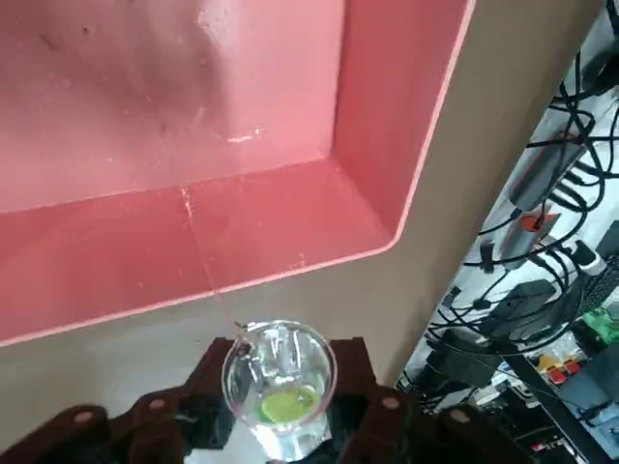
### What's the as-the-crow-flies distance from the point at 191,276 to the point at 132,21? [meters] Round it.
0.15

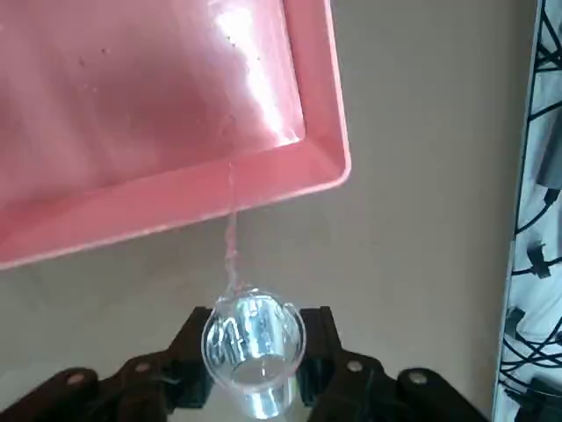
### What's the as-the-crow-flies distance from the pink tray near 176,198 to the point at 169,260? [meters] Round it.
0.12

